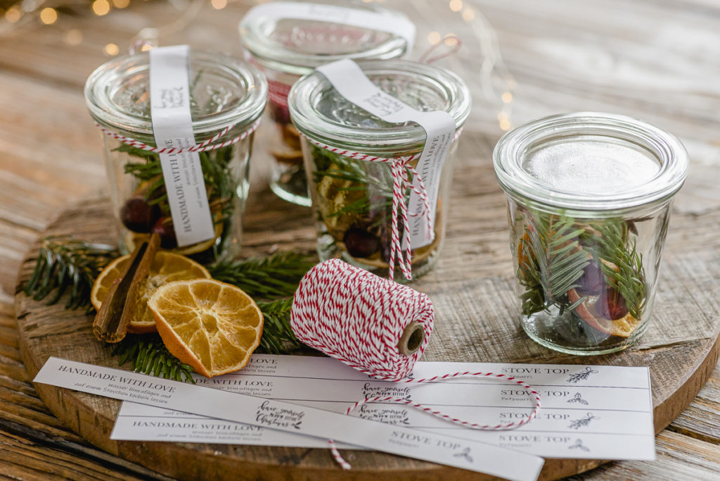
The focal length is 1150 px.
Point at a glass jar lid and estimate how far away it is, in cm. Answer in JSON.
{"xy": [590, 162], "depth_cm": 51.1}
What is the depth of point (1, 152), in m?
0.702
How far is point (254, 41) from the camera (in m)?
0.625
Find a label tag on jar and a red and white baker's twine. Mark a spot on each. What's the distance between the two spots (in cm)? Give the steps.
Label tag on jar: at (178, 138), depth ≈ 53.9 cm
Red and white baker's twine: at (372, 332), depth ≈ 49.3 cm
Difference in the image plane ≈ 12.6 cm
Depth difference = 53.9 - 49.3 = 4.6 cm
Total distance = sqrt(difference in the image plane^2 + depth difference^2) = sqrt(12.6^2 + 4.6^2) = 13.4 cm
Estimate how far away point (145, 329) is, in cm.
52.7
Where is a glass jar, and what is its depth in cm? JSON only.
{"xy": [588, 225], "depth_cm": 48.9}
